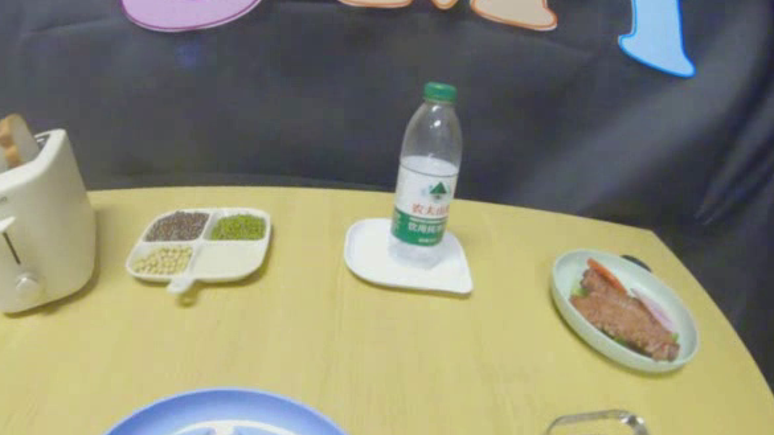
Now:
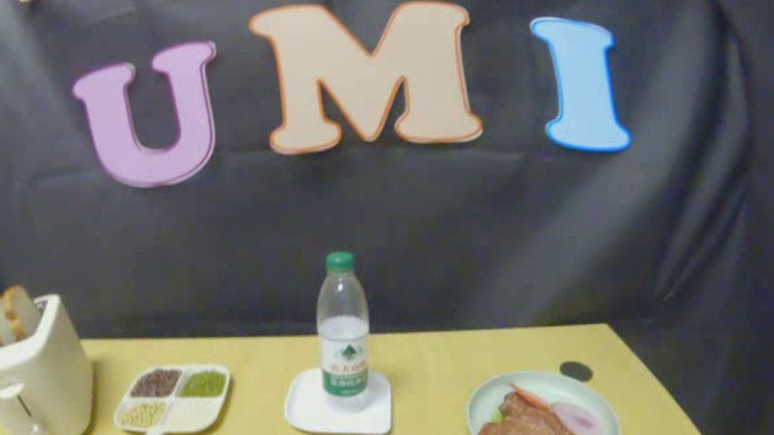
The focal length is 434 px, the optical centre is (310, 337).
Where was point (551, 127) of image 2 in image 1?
[623, 40]
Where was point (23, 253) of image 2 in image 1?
[20, 103]
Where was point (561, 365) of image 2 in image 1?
[622, 256]
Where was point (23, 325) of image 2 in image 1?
[19, 154]
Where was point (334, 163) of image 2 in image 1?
[398, 26]
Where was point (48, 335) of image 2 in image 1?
[49, 163]
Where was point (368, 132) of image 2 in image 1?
[442, 1]
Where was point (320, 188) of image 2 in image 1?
[380, 47]
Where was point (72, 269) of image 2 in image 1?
[77, 116]
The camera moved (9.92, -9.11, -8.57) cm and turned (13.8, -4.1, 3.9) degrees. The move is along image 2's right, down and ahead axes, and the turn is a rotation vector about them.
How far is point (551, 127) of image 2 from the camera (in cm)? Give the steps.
In image 1: (623, 40)
Lens distortion: too large to triangulate
Estimated depth ≈ 52.8 cm
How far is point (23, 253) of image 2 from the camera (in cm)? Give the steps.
In image 1: (20, 103)
Lens distortion: too large to triangulate
Estimated depth ≈ 77.1 cm
